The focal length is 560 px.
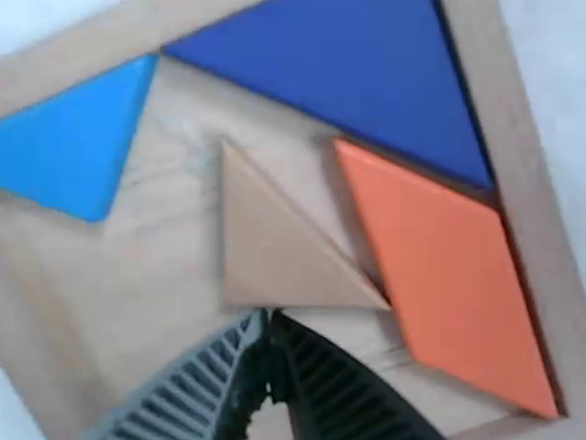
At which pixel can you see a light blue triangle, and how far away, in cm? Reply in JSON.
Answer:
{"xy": [56, 146], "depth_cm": 10.7}

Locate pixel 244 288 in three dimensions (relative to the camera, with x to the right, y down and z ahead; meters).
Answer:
(-0.010, 0.014, 0.116)

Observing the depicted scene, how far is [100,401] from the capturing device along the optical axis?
0.413ft

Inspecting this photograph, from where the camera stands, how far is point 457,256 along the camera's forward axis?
108mm

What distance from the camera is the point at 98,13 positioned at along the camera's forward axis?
10.2cm

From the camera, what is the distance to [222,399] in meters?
0.10

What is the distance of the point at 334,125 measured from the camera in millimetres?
105

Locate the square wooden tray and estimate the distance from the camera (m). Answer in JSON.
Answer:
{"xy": [530, 196], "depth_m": 0.106}

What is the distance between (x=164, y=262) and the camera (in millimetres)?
118

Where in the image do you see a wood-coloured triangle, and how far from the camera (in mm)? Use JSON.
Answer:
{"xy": [276, 245], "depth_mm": 113}

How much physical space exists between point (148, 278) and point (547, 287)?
0.08 metres

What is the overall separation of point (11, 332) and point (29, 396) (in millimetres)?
15

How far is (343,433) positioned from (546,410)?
50 millimetres

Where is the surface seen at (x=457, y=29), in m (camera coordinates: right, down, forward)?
(0.029, -0.033, 0.099)

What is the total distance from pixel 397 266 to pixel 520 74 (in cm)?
4.1

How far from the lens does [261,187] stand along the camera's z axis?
0.11 meters

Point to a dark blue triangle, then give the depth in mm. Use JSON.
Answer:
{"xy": [351, 52], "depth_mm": 101}

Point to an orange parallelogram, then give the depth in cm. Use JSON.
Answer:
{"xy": [445, 266], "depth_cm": 10.8}

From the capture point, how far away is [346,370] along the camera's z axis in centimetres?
10.3
